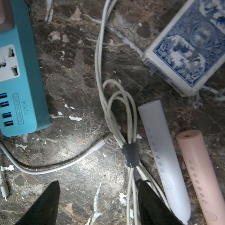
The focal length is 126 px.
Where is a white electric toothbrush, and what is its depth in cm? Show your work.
Pixel: (160, 148)
Edges: (156, 167), (177, 160)
Size in pixels = √((177 - 156)² + (167 - 160)²) = 22 px
Physical size ≈ 2.4 cm
Depth = focal length × physical size / size in pixels = 126 × 2.4 / 22 = 13.7 cm
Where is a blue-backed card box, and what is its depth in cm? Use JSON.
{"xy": [201, 44], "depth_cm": 12.6}
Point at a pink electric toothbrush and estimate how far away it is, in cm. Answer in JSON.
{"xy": [197, 175], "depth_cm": 13.8}
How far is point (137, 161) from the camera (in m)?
0.152
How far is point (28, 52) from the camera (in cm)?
15.1
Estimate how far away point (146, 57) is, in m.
0.138
